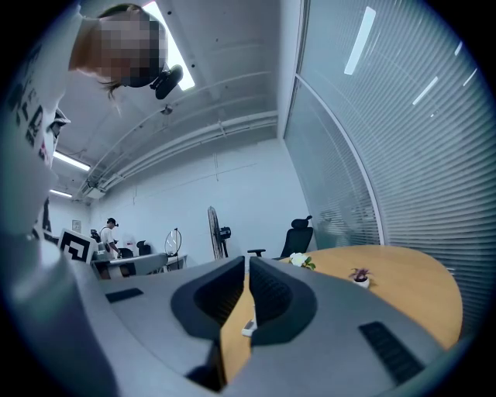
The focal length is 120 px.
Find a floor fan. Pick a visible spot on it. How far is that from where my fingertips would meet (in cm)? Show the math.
Where the fingertips would meet: at (243, 253), depth ~ 10.7 cm
Floor fan: at (219, 235), depth ~ 148.9 cm
Forward = object depth - fingertip depth = 148.9 - 10.7 = 138.2 cm
Right of the fingertips ~ -40.0 cm
Down from the fingertips ~ 43.1 cm
Straight-line distance = sqrt(forward**2 + right**2 + down**2) = sqrt(138.2**2 + (-40.0)**2 + 43.1**2) = 150.2 cm
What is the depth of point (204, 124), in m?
2.217
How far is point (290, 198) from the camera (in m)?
1.848
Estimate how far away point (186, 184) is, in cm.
221.1
